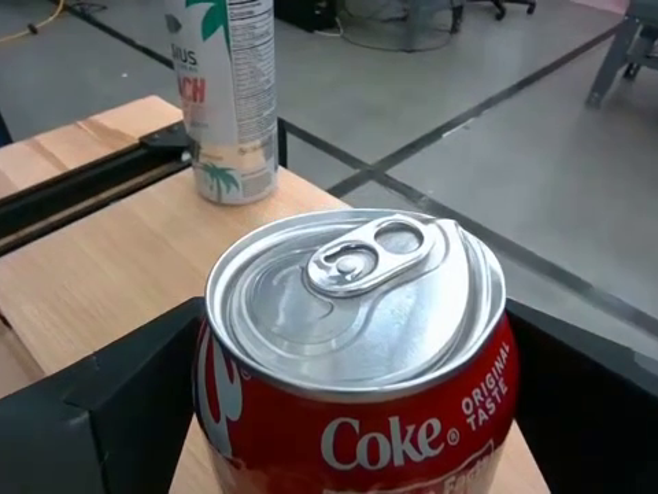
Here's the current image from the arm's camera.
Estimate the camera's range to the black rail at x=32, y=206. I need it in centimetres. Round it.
Approx. 33 centimetres

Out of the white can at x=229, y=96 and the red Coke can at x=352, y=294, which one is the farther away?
The white can

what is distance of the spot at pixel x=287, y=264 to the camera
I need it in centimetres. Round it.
Approx. 9 centimetres

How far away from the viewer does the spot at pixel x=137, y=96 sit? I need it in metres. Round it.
Approx. 2.26 metres

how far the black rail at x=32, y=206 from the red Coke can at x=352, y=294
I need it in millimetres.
Approx. 339 millimetres

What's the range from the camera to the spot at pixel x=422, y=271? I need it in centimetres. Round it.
Approx. 9 centimetres

